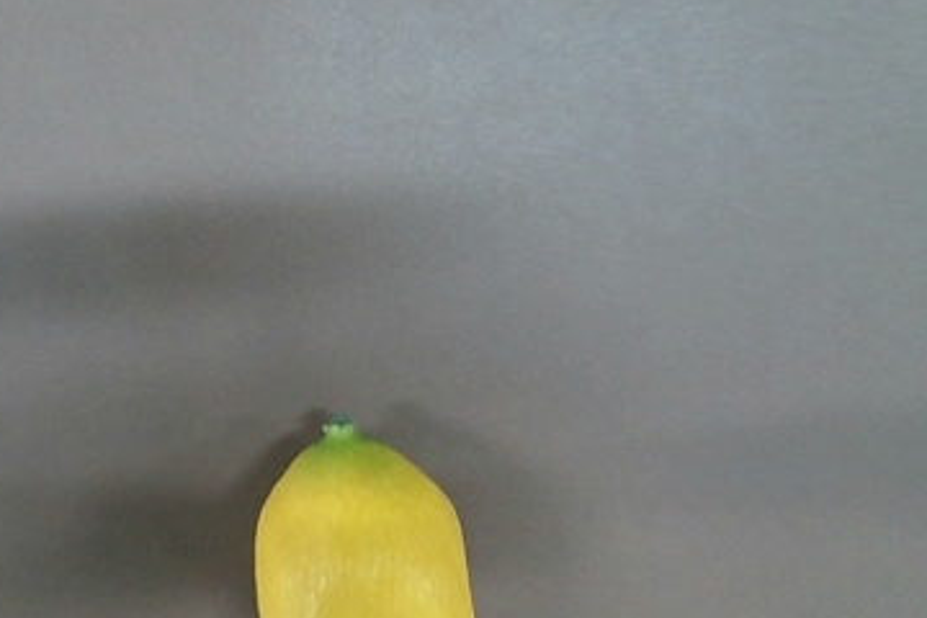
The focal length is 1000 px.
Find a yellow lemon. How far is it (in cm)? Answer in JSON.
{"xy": [366, 596], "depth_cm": 25.9}
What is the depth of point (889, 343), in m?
0.295
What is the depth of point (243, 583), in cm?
31.5
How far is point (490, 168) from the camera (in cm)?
28.8
